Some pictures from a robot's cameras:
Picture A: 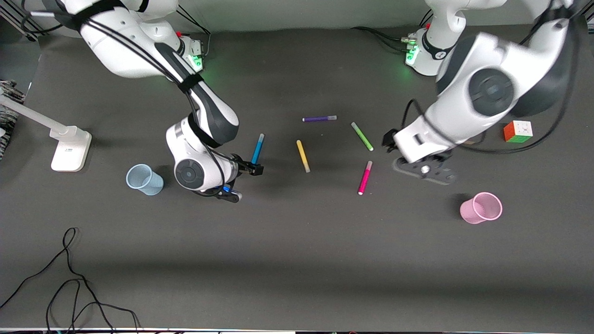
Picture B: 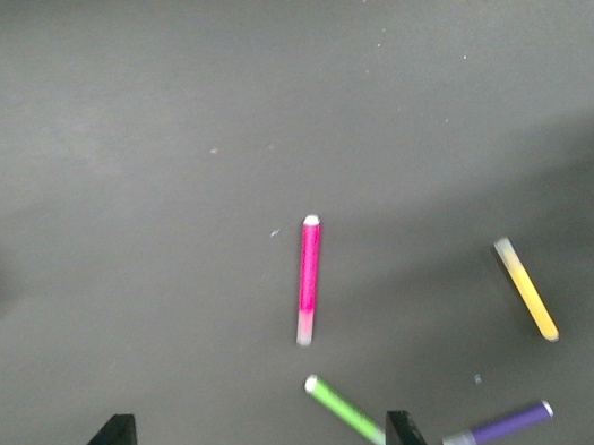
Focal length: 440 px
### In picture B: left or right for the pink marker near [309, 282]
right

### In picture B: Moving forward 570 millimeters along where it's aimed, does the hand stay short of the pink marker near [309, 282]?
nope

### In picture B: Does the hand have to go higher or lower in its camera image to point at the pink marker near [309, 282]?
up

